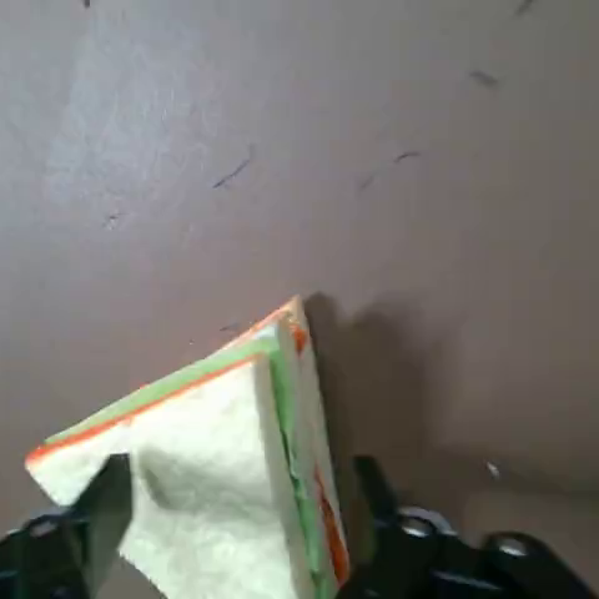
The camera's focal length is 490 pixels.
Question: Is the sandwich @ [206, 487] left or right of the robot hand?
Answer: Left.

